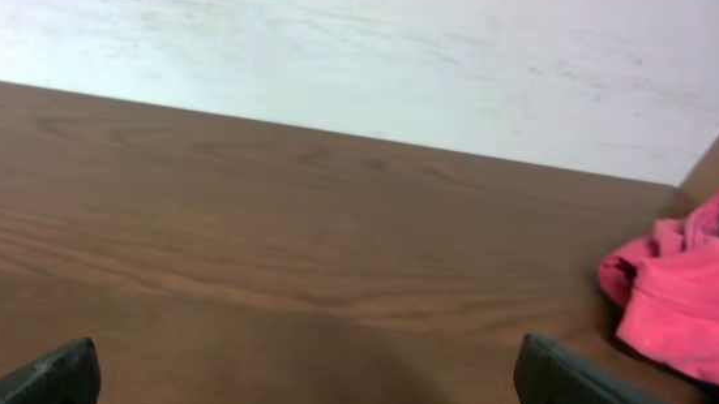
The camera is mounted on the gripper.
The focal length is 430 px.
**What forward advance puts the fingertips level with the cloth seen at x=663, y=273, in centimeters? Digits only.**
19.6

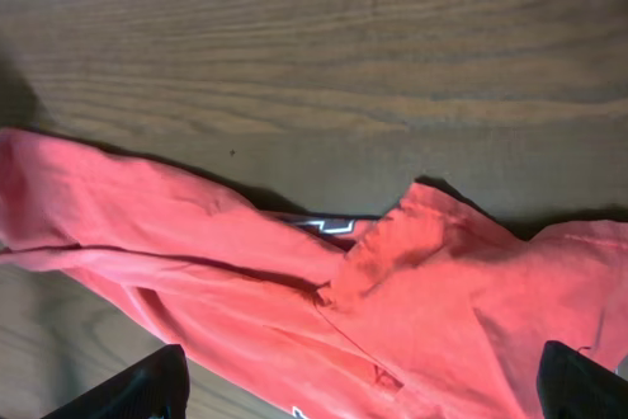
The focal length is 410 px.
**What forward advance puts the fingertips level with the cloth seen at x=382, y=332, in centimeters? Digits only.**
15.9

